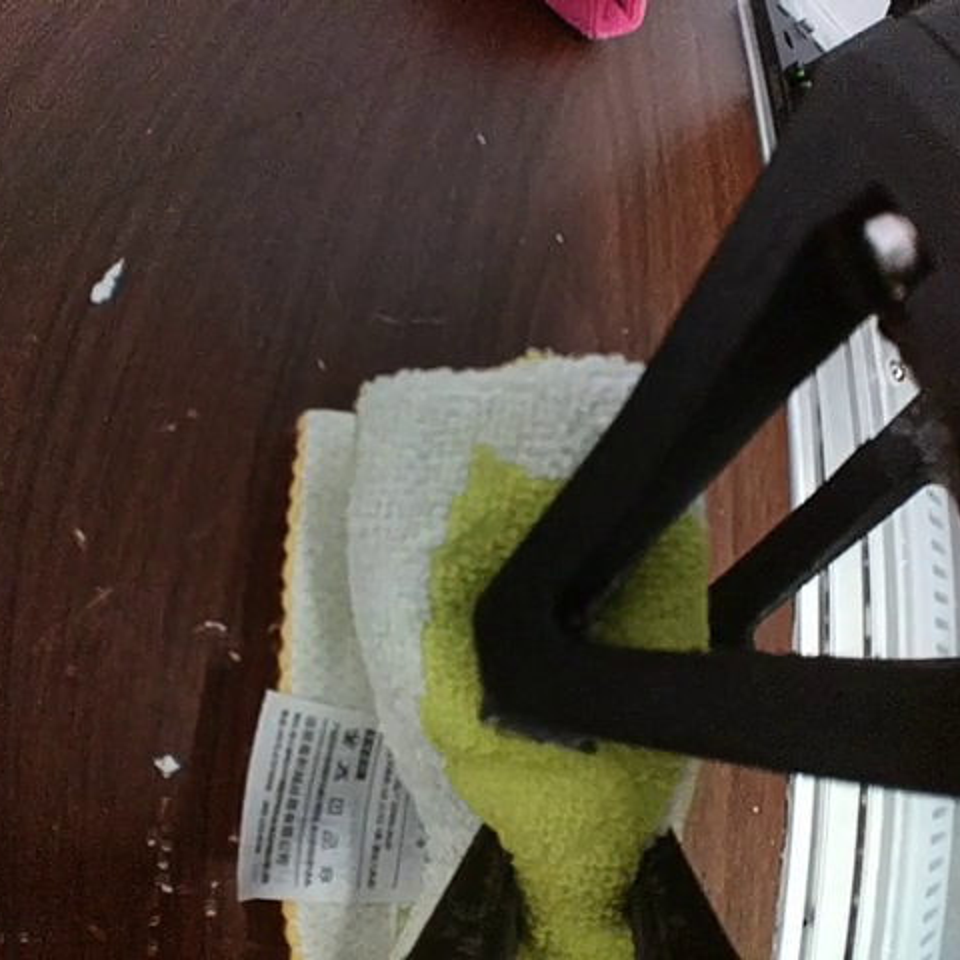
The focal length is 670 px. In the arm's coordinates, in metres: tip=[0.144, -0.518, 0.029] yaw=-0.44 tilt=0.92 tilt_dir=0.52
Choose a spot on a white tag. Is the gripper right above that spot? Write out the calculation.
White tag: pixel (333, 831)
Where the gripper would land: (491, 822)
Error right in the image ≈ -0.031 m
Error up in the image ≈ 0.000 m
Image right, in the arm's axes = (cos(yaw), sin(yaw)) = (cos(-0.44), sin(-0.44)) = (0.905, -0.426)
Image up, in the arm's axes = (-sin(yaw), cos(yaw)) = (0.426, 0.905)
Move = error right × image right + error up × image up = -0.031 × (0.905, -0.426) + 0.000 × (0.426, 0.905) = (-0.028, 0.013) m
Target = tip + move = (0.144, -0.518) + (-0.028, 0.013) = (0.116, -0.505) m
Length of the move = √((-0.028)² + 0.013²) = 0.031 m
Lined up (within 0.02 m)? 0.031 ≥ 0.02, so no
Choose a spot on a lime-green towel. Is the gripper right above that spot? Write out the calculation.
Lime-green towel: pixel (577, 819)
Where the gripper would land: (491, 822)
Error right in the image ≈ -0.015 m (measured parallel to the ground, though from here the point appears right of the landing spot)
Error up in the image ≈ 0.010 m
Image right, in the arm's axes = (cos(yaw), sin(yaw)) = (cos(-0.44), sin(-0.44)) = (0.905, -0.426)
Image up, in the arm's axes = (-sin(yaw), cos(yaw)) = (0.426, 0.905)
Move = error right × image right + error up × image up = -0.015 × (0.905, -0.426) + 0.010 × (0.426, 0.905) = (-0.009, 0.015) m
Target = tip + move = (0.144, -0.518) + (-0.009, 0.015) = (0.135, -0.503) m
Length of the move = √((-0.009)² + 0.015²) = 0.017 m
Lined up (within 0.02 m)? 0.017 < 0.02, so yes
